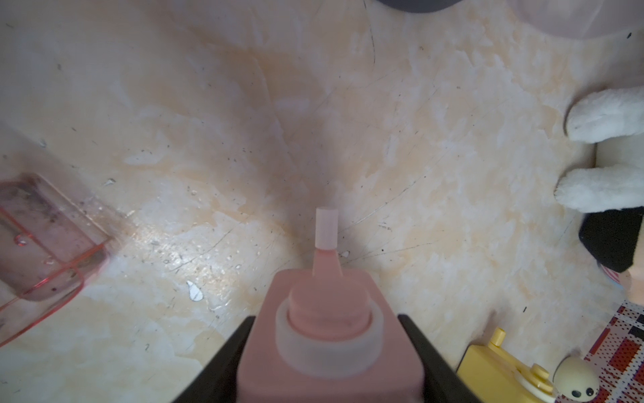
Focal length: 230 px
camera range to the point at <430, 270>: 24.5 centimeters
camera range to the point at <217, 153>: 14.8 centimeters
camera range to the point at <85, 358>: 14.6 centimeters
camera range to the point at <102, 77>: 12.1 centimeters
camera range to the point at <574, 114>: 26.2 centimeters
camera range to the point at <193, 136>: 14.1 centimeters
